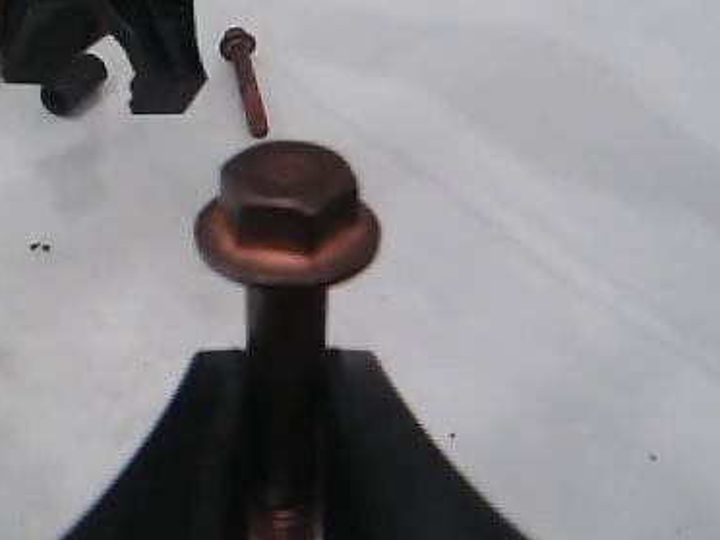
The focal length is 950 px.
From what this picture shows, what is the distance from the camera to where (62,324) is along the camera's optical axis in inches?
14.31

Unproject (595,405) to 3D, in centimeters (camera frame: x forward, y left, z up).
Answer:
(42.0, -9.7, -5.5)

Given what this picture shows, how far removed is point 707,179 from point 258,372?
0.50 m

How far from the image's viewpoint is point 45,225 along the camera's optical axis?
392 millimetres

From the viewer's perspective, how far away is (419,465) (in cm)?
9.1

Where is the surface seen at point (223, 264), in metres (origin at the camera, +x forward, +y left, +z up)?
(0.097, 0.014, 0.001)

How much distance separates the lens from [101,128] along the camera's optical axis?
0.44 metres

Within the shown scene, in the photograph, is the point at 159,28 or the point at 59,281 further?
the point at 59,281

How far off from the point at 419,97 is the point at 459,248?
11.3 cm

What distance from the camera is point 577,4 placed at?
2.153 ft

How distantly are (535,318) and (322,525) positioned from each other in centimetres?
33.8

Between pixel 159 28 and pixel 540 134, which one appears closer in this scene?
pixel 159 28

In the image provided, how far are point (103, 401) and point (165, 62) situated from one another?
0.13 metres

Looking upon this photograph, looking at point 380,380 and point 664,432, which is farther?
point 664,432

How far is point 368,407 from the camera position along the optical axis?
0.10 m

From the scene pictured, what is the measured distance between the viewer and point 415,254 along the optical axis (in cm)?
44.8

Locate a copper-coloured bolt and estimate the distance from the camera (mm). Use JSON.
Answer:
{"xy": [287, 240], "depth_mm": 96}

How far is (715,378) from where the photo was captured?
45.3 cm
